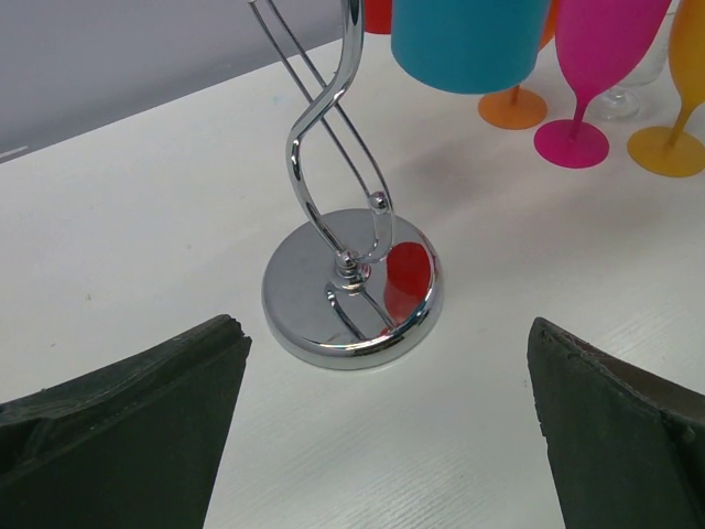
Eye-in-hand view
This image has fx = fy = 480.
Tell me the distance from the viewpoint to pixel (432, 466). (in cm)

roughly 30.5cm

Camera distance of pixel (649, 73)? (in cm)

roughly 50.2cm

Pixel (131, 268) vs pixel (467, 482): how much deeper into the scene is the first? (in cm)

roughly 14.3cm

Checking: how far is pixel (231, 139) from my camera right now? (in cm)

roughly 53.3cm

How far off is pixel (427, 339) from whoever took this picture? (in cm)

roughly 36.1cm

I need the actual distance from pixel (427, 339) to pixel (131, 268), not the on-screen one. (in cm)

roughly 26.9cm

Tell me the distance from the viewpoint to pixel (259, 456). (in cm)

roughly 32.6cm

How far is pixel (649, 73) located from pixel (231, 139)? (in cm)

roughly 46.8cm

